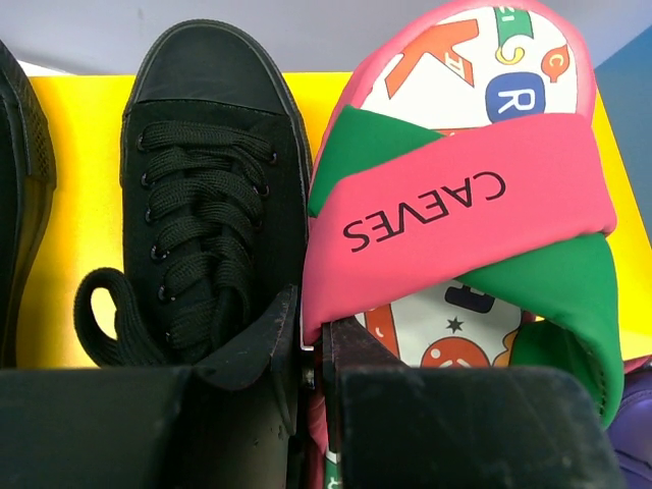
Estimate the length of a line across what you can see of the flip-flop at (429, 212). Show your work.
Actual size ≈ 8.5 cm
Endpoints: (310, 212), (614, 212)
Size in pixels = 614 - 310 = 304 px
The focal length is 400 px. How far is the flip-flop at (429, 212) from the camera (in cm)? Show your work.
Distance from the camera = focal length × actual size / size in pixels = 400 × 8.5 / 304 = 11.2 cm
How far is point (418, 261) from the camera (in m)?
0.11
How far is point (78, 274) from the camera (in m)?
0.18
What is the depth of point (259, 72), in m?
0.18
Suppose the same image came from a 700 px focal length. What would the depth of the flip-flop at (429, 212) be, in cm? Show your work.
Distance from the camera = focal length × actual size / size in pixels = 700 × 8.5 / 304 = 19.6 cm
